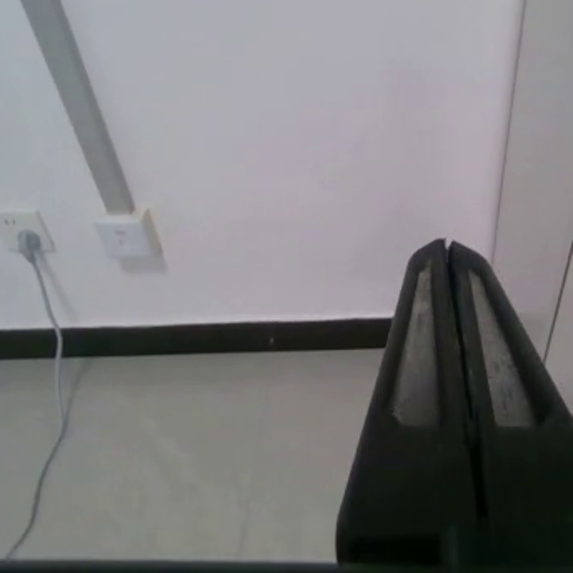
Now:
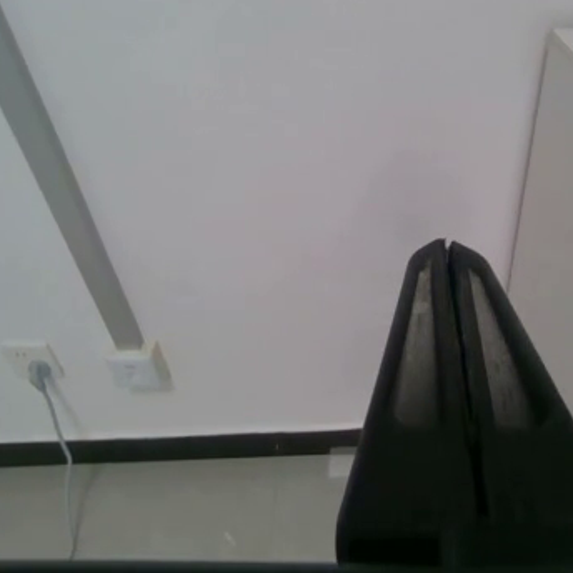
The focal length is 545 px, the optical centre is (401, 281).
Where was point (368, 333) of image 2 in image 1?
[363, 200]
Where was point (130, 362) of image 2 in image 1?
[121, 226]
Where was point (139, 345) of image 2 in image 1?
[130, 210]
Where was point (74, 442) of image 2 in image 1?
[66, 329]
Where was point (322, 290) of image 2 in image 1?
[314, 145]
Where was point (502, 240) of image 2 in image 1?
[496, 85]
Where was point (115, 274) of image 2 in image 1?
[105, 123]
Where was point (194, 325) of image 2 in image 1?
[185, 188]
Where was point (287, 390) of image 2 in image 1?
[281, 270]
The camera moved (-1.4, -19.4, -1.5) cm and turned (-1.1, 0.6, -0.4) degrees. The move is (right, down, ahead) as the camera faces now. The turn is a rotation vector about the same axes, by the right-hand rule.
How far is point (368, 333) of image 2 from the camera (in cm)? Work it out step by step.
Match in image 1: (363, 200)
Lens distortion: small
With the camera's turn undone = (363, 200) rotated by (1.1, -0.6, 0.4) degrees = (358, 189)
Parallax in y = 189 − 333 = -144 px
Pixels from centre = 189 − 281 = -92 px
Depth = (focal length × move down − pixels from centre × move ahead) / parallax = (545 × (-19.4) − (-92) × (-1.5)) / (-144) = (-10573 − 138) / (-144) = -10711 / (-144) = 74.4 cm
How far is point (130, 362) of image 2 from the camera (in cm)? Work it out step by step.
Match in image 1: (121, 226)
Lens distortion: small
With the camera's turn undone = (121, 226) rotated by (1.1, -0.6, 0.4) degrees = (114, 213)
Parallax in y = 213 − 362 = -149 px
Pixels from centre = 213 − 281 = -68 px
Depth = (focal length × move down − pixels from centre × move ahead) / parallax = (545 × (-19.4) − (-68) × (-1.5)) / (-149) = (-10573 − 102) / (-149) = -10675 / (-149) = 71.6 cm
